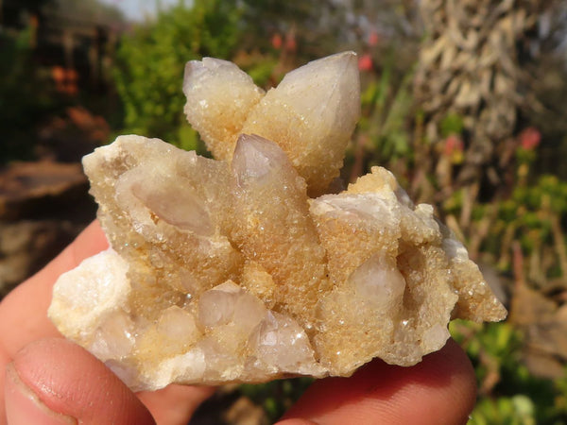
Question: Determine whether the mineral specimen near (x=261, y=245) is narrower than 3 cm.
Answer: Nope.

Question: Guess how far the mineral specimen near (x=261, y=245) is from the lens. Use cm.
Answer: 11.1

